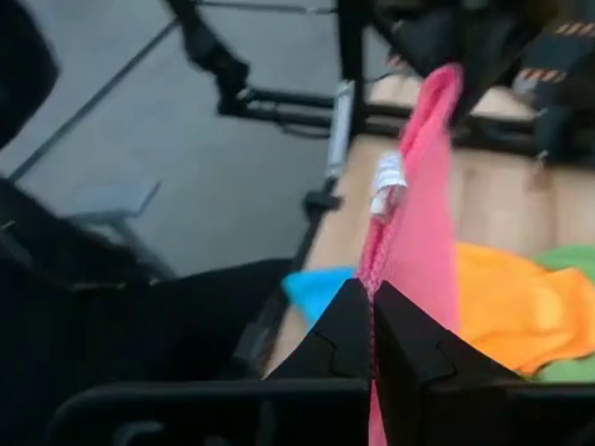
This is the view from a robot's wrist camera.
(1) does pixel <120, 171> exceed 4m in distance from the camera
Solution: No.
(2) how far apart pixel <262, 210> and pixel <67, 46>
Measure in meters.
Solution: Roughly 2.19m.
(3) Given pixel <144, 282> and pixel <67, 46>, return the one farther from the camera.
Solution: Pixel <67, 46>.
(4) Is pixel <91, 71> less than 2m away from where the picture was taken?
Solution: No.
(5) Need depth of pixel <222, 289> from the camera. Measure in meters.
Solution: Roughly 0.74m.
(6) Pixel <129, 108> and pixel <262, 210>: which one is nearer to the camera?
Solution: Pixel <262, 210>.
